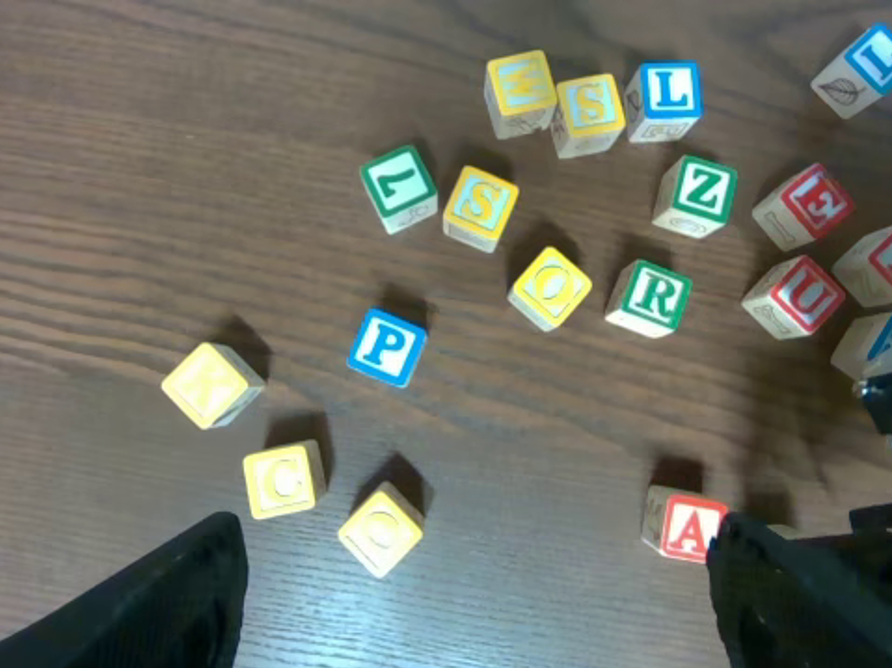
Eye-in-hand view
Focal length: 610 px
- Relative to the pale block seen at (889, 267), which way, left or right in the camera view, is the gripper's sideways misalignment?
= left
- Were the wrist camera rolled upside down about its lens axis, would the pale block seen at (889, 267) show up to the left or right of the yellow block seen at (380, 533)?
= left
